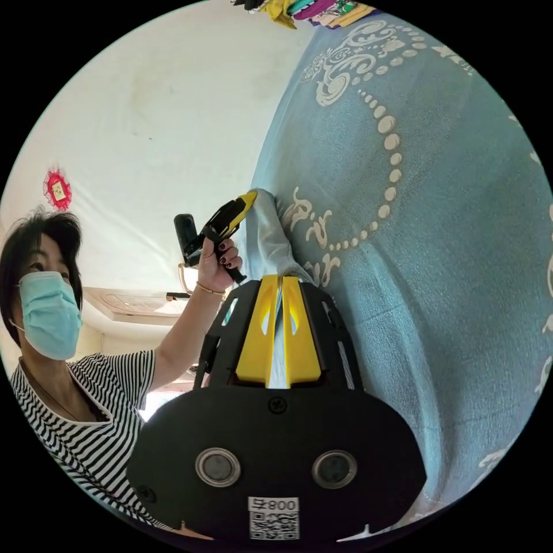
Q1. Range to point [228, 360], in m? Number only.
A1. 0.063

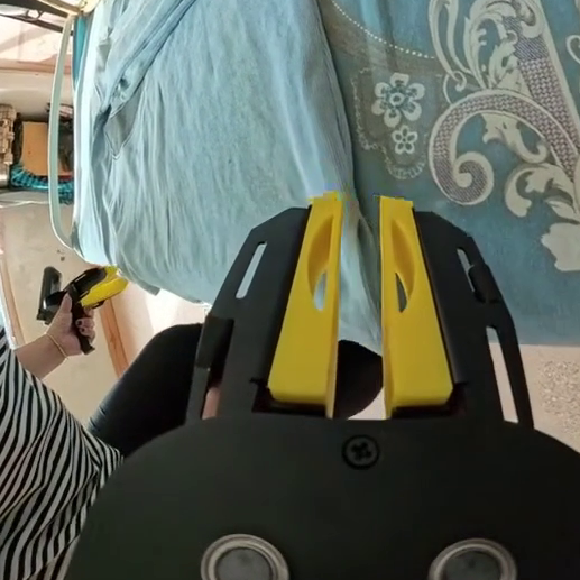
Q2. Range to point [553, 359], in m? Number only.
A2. 0.580

